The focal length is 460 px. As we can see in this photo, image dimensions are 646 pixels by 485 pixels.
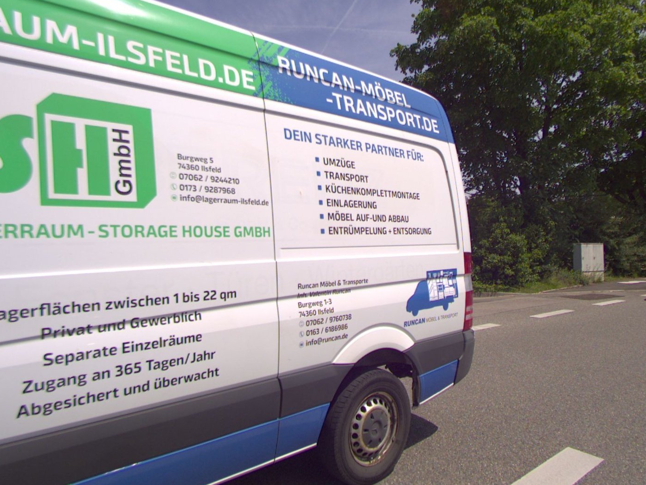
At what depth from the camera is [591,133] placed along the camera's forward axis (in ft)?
57.7

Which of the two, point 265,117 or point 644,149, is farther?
point 644,149

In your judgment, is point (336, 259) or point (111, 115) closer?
point (111, 115)

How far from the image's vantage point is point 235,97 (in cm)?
235

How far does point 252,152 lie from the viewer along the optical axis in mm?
2401

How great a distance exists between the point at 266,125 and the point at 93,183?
0.93 metres

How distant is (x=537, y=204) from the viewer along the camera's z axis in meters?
16.1

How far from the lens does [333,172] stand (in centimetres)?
274

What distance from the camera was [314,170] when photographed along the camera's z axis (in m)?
2.65

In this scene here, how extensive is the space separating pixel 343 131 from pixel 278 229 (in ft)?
2.57

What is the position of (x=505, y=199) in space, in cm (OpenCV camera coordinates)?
(665, -150, 1656)

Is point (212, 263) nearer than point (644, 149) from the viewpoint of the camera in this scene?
Yes

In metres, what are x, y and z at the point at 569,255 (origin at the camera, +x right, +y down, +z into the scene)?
(8.80, 0.43, 16.23)

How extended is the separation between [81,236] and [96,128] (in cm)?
43

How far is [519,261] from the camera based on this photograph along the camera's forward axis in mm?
14630

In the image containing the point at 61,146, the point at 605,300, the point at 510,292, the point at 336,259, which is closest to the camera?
the point at 61,146

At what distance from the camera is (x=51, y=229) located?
1.79m

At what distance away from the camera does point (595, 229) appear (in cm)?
1760

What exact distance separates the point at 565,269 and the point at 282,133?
1613 cm

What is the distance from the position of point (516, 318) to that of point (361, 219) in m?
7.40

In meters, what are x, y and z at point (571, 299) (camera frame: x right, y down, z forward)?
(6.62, 1.44, 12.08)

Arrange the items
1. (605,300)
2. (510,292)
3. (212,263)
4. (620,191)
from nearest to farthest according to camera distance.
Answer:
(212,263), (605,300), (510,292), (620,191)

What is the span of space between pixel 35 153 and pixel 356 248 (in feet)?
5.54
